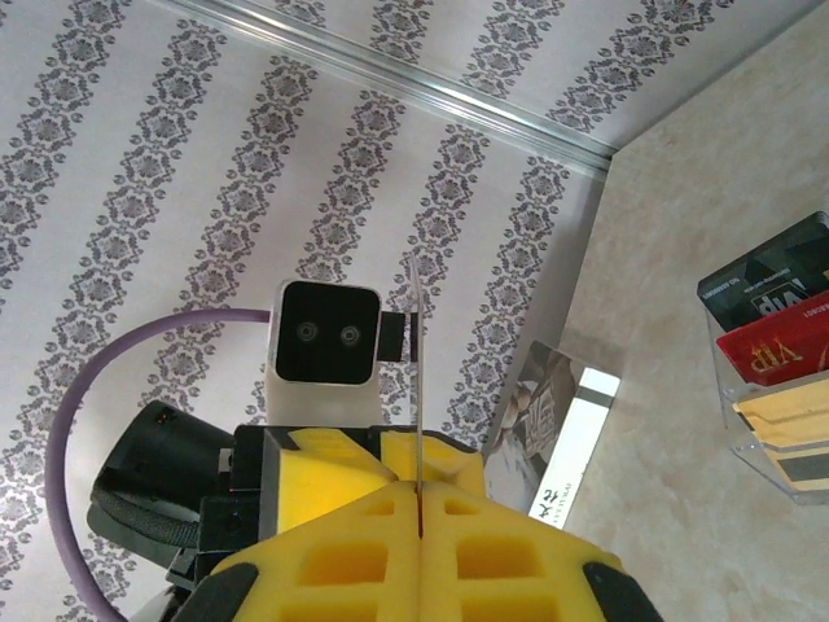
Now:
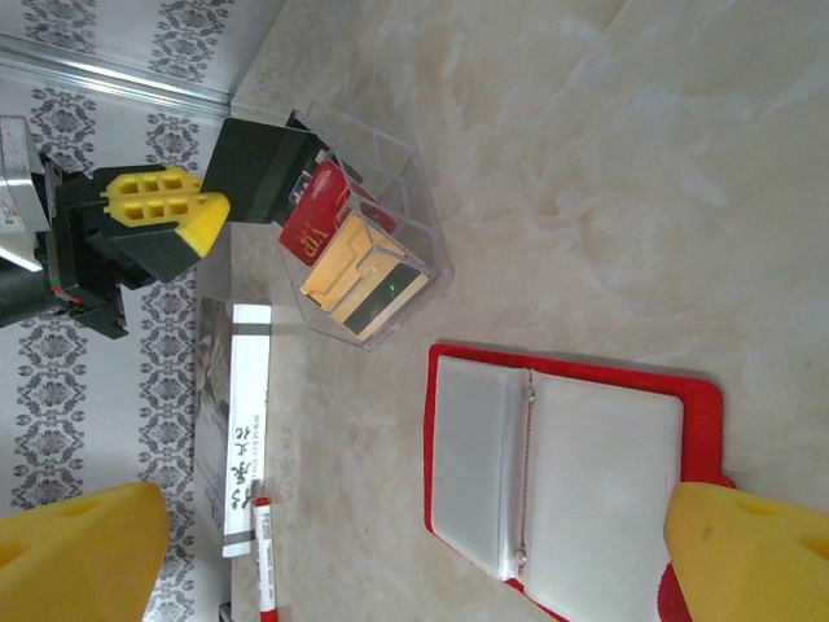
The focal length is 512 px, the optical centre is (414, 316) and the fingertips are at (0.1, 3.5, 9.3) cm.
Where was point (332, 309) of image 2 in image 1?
[779, 445]
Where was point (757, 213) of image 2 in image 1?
out of view
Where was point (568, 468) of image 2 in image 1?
out of view
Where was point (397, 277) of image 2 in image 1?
out of view
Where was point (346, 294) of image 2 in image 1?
[818, 441]
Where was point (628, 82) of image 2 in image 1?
out of view
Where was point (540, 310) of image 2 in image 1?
out of view
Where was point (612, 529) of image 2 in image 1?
out of view
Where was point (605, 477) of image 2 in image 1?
out of view
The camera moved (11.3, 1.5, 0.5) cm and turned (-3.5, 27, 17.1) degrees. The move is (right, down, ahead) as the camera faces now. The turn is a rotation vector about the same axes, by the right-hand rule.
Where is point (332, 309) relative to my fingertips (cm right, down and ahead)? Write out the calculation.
Same point in image 1: (779, 445)
Lens distortion: small
With the camera's turn undone = (779, 445) rotated by (3.5, -27, -17.1) degrees = (504, 332)
Parallax in x = 504 − 332 = 172 px
Pixels from centre = 504 − 414 = 90 px
Depth = (focal length × move right − pixels from centre × move ahead) / parallax = (512 × 11.3 − 90 × 0.5) / 172 = (5785.6 − 45) / 172 = 5740.6 / 172 = 33.4 cm
Right of the camera = (x − centre x) × depth / focal length = (332 − 414) × 33.4 / 512 = -5.3 cm
Down from the camera = (y − centre y) × depth / focal length = (309 − 316) × 33.4 / 512 = -0.5 cm
From the fingertips = (right, down, depth) − fingertips = (-5.3, -0.5, 33.4) − (0.1, 3.5, 9.3) = (-5.4, -4.0, 24.1) cm
Would the fingertips close on that exact spot? no
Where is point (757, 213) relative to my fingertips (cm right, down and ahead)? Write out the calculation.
Same point in image 1: out of view, so can't triangulate
Depth by eye ≈ 15.5 cm
Right of the camera = (x − centre x) × depth / focal length = (757 − 414) × 15.5 / 512 = 10.4 cm
Down from the camera = (y − centre y) × depth / focal length = (213 − 316) × 15.5 / 512 = -3.1 cm
From the fingertips = (right, down, depth) − fingertips = (10.4, -3.1, 15.5) − (0.1, 3.5, 9.3) = (10.3, -6.6, 6.2) cm
Would the fingertips close on that exact spot? no
